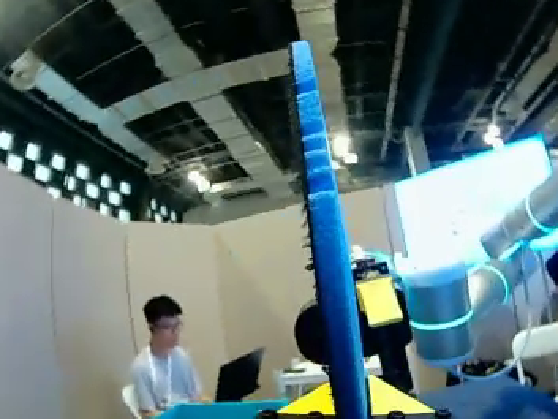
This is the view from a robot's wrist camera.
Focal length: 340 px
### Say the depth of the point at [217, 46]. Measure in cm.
~391.0 centimetres.

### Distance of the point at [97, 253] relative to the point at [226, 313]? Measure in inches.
~46.8 inches.

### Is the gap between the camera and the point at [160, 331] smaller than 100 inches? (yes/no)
Yes.

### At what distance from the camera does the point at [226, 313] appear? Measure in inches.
~106.3 inches.

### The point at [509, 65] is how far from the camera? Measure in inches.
~154.9 inches.

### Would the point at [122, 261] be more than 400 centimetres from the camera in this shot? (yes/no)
No.

